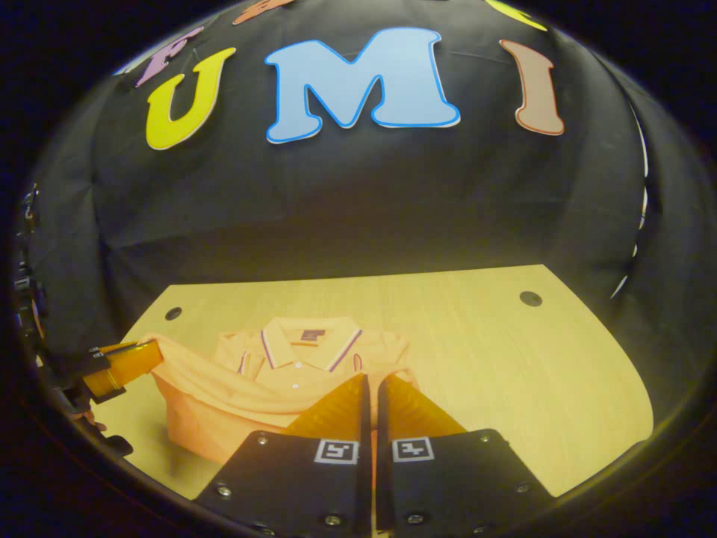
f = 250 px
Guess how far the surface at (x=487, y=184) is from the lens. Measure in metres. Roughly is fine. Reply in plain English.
The distance from the camera to the surface at (x=487, y=184) is 0.39 metres.
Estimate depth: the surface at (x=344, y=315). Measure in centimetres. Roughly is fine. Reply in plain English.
The z-distance from the camera to the surface at (x=344, y=315) is 45 centimetres.
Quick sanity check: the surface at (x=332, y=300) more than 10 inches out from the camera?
Yes.
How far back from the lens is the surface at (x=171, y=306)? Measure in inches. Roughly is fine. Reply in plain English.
The z-distance from the camera to the surface at (x=171, y=306) is 20 inches.
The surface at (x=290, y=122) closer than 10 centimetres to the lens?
No.
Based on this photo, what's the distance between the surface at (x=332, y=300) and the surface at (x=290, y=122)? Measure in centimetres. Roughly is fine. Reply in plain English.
The vector from the surface at (x=332, y=300) to the surface at (x=290, y=122) has a length of 41 centimetres.
